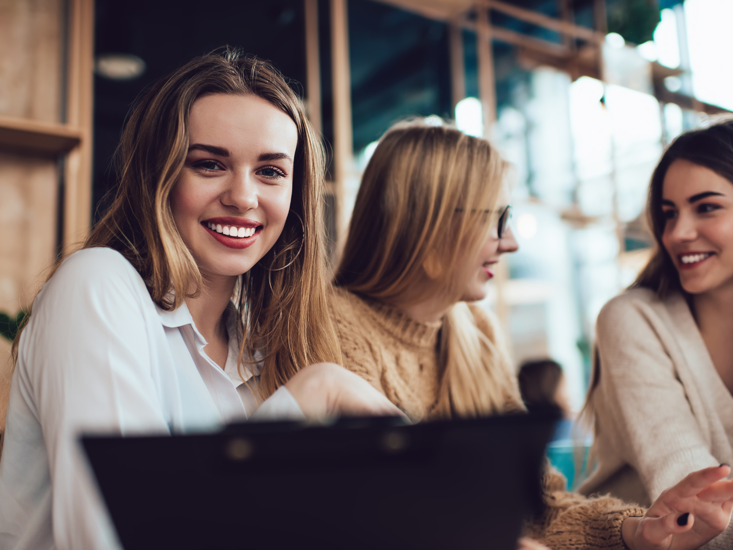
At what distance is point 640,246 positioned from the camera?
202 inches

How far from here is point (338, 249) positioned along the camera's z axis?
7.46ft

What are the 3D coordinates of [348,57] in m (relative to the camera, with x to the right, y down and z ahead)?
(-0.13, -1.51, 4.21)

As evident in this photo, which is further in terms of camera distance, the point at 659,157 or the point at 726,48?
the point at 726,48

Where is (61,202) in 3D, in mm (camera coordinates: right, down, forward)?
(-1520, -364, 2986)

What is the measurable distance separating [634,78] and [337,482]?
5.46 metres

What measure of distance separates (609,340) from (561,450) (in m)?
0.42

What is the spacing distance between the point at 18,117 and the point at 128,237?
2491 millimetres

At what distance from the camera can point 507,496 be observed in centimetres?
43

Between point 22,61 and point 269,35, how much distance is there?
1620 mm

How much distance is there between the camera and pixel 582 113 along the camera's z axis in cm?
532

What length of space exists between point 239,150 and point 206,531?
2.31ft

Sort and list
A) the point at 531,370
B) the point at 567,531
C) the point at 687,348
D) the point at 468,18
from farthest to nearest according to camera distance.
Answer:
the point at 468,18
the point at 531,370
the point at 687,348
the point at 567,531

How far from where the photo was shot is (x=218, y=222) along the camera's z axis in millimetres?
1029

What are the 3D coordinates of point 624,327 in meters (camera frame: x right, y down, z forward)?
(0.66, 0.13, 1.56)

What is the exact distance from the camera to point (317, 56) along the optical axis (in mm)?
4055

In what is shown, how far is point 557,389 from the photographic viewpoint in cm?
316

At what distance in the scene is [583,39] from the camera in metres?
5.40

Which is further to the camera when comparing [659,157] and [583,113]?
[583,113]

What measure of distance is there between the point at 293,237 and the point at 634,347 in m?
0.90

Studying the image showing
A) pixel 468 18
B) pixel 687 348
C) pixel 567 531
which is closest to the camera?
pixel 567 531

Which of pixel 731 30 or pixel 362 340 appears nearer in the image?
pixel 362 340

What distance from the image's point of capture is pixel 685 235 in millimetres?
1510
